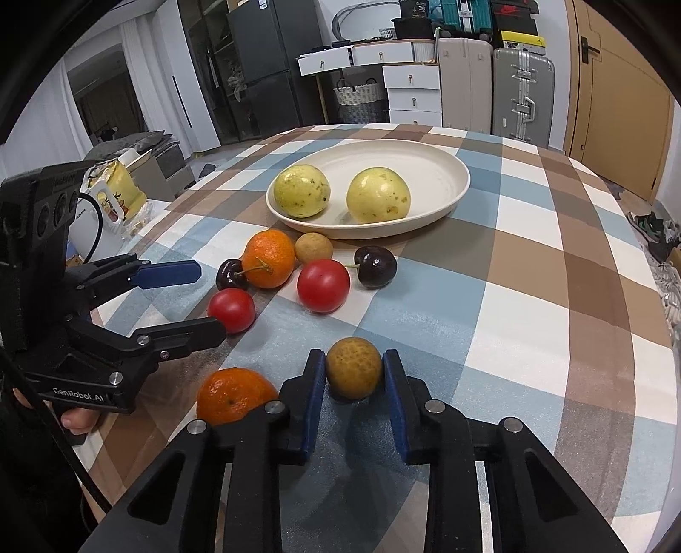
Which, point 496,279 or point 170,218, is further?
point 170,218

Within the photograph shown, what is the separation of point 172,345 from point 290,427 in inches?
3.70

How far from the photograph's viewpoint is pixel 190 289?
0.715 feet

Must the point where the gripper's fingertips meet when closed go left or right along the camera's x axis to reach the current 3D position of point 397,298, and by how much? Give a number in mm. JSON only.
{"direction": "right", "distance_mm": 28}

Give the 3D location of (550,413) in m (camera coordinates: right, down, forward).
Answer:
(0.111, 0.067, 0.104)

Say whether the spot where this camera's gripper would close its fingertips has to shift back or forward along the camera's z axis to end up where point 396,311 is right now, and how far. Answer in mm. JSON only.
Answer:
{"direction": "forward", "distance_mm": 38}

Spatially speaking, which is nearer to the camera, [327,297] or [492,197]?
[327,297]

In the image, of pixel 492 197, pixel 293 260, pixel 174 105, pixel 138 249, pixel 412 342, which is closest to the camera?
pixel 412 342

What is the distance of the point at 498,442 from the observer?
0.062 m

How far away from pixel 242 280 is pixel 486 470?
19.3cm

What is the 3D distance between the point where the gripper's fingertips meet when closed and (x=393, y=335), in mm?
38

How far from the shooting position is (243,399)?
10.6 cm

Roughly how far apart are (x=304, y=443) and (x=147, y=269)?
0.216m

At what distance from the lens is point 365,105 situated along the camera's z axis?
5.023ft

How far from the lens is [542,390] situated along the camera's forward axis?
114 mm

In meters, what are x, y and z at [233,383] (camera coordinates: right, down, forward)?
(-0.057, 0.042, 0.110)

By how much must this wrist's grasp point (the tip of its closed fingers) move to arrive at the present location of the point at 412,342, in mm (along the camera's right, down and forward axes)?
(34, -8, 22)

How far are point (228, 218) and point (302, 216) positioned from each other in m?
0.123

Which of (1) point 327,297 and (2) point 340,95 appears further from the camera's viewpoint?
(2) point 340,95

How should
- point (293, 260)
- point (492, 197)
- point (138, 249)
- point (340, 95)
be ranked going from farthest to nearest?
point (340, 95) → point (138, 249) → point (492, 197) → point (293, 260)

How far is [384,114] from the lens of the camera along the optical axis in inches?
63.94

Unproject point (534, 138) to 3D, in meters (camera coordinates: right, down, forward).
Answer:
(1.068, -0.921, 1.050)

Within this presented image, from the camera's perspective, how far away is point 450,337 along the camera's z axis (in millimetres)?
149

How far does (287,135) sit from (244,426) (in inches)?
25.25

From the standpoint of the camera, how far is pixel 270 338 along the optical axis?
0.168m

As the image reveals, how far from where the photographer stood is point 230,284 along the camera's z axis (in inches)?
7.24

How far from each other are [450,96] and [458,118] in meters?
0.151
